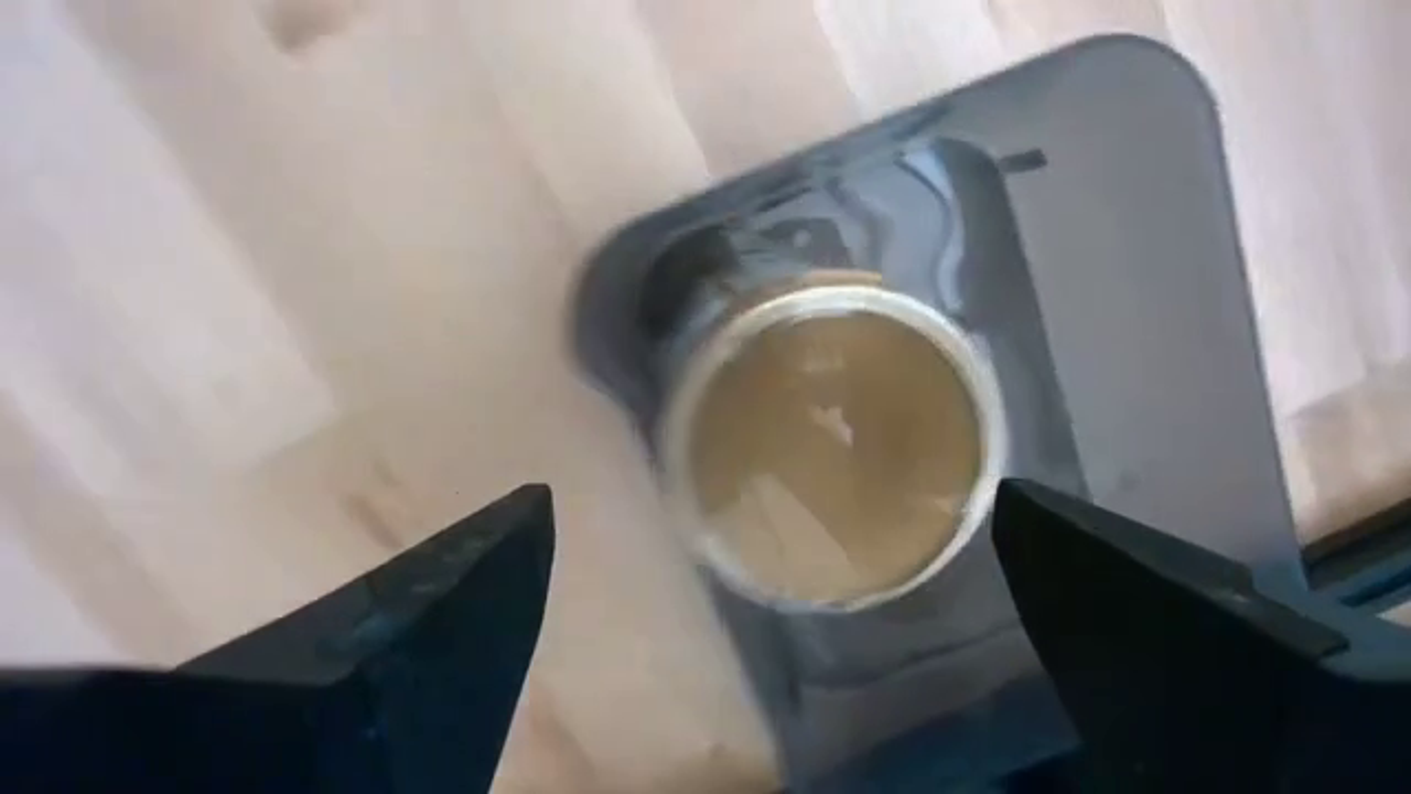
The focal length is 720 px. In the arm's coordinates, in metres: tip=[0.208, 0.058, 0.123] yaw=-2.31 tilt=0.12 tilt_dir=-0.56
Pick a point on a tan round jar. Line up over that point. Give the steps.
Tan round jar: pixel (827, 466)
Spot straight below the gripper: (766, 484)
Gap right in the picture: about 0.011 m
Gap up in the picture: about 0.003 m
Picture right, in the arm's axes = (cos(yaw), sin(yaw)) = (cos(-2.31), sin(-2.31)) = (-0.674, -0.739)
Picture up, in the arm's axes = (-sin(yaw), cos(yaw)) = (0.739, -0.674)
Move = gap right * picture right + gap up * picture up = 0.011 * (-0.674, -0.739) + 0.003 * (0.739, -0.674) = (-0.005, -0.010) m
Target = tip + move = (0.208, 0.058) + (-0.005, -0.010) = (0.203, 0.048) m
Distance to move = sqrt((-0.005)^2 + (-0.010)^2) = 0.011 m
Lined up before moving (within 0.02 m)? 0.011 < 0.02, so yes
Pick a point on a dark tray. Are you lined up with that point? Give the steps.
Dark tray: pixel (1147, 290)
Spot straight below the gripper: (766, 484)
Gap right in the picture: about 0.132 m
Gap up in the picture: about 0.023 m
Picture right, in the arm's axes = (cos(yaw), sin(yaw)) = (cos(-2.31), sin(-2.31)) = (-0.674, -0.739)
Picture up, in the arm's axes = (-sin(yaw), cos(yaw)) = (0.739, -0.674)
Move = gap right * picture right + gap up * picture up = 0.132 * (-0.674, -0.739) + 0.023 * (0.739, -0.674) = (-0.072, -0.113) m
Target = tip + move = (0.208, 0.058) + (-0.072, -0.113) = (0.136, -0.055) m
Distance to move = sqrt((-0.072)^2 + (-0.113)^2) = 0.134 m
Lined up (within 0.02 m)? 0.134 >= 0.02, so no
